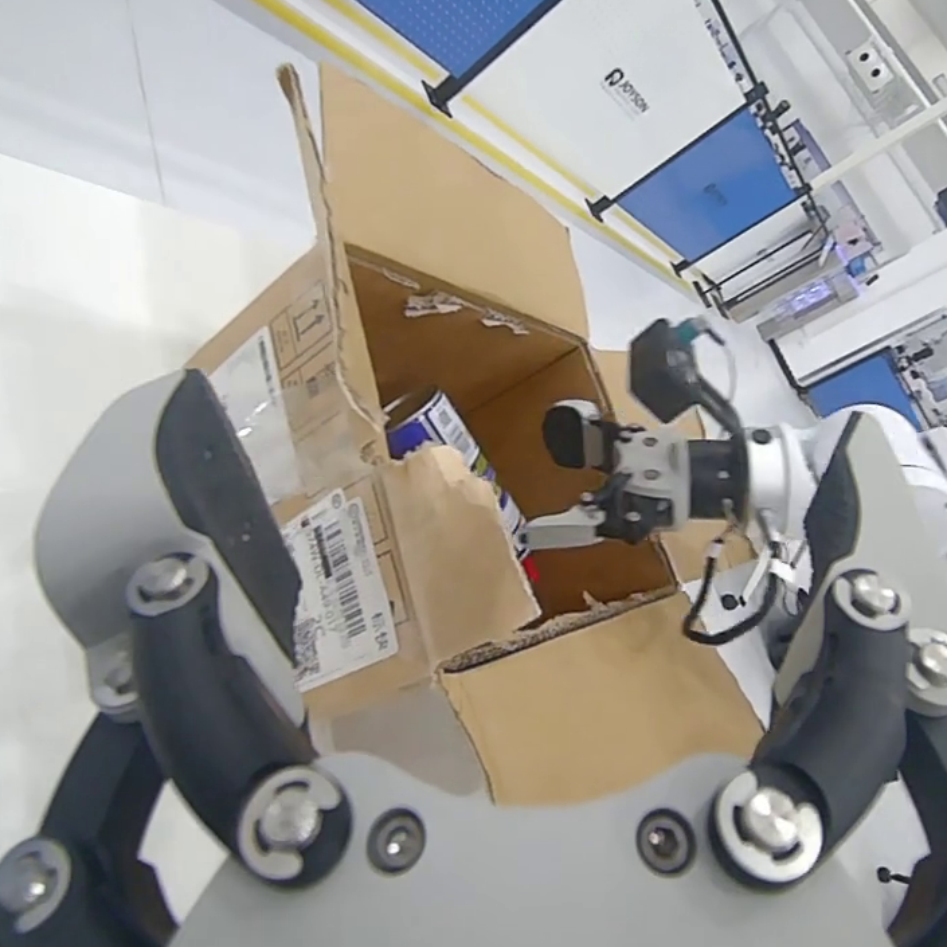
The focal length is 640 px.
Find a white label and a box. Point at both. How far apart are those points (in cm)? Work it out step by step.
White label: at (341, 627), depth ≈ 30.1 cm
Box: at (438, 273), depth ≈ 42.5 cm
Gap in the image plane ≈ 19.3 cm
Depth gap = 42.5 − 30.1 = 12.4 cm
Distance = √(gap in the image plane² + depth gap²) = √(19.3² + 12.4²) = 22.9 cm
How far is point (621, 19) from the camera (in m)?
2.62
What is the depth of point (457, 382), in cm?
56.6
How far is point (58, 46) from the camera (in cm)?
127.7
